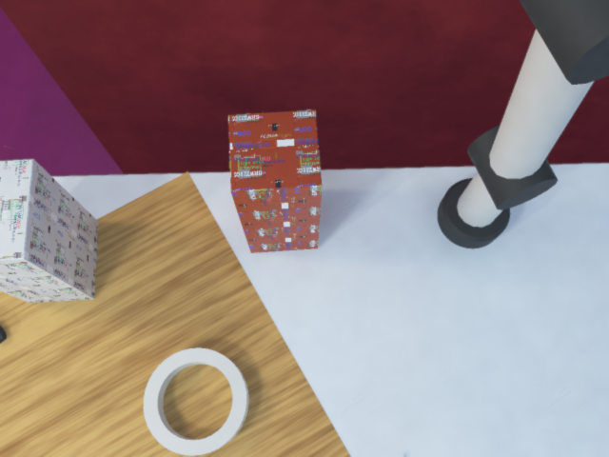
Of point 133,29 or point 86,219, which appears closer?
point 86,219

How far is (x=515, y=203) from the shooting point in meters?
0.54

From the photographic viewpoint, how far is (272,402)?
2.027 feet

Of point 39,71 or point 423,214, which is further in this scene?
point 39,71

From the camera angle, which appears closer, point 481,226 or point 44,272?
point 44,272

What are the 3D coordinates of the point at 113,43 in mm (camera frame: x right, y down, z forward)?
(-280, -271, 865)

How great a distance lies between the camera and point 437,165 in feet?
4.30

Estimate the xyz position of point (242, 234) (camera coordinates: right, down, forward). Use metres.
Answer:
(-0.071, 0.007, 0.675)

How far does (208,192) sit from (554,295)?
1.335 feet

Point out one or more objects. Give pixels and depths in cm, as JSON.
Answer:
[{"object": "box", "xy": [44, 237], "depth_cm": 53.1}]

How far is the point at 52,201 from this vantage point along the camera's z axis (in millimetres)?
554

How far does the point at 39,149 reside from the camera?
1373mm

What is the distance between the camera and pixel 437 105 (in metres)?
1.06

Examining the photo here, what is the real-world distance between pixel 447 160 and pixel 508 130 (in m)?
0.86

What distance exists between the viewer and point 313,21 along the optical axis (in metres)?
0.83

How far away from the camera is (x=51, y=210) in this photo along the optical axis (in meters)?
0.55

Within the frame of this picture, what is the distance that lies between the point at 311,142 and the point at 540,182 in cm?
19.9

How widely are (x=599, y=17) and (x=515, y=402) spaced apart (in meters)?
0.45
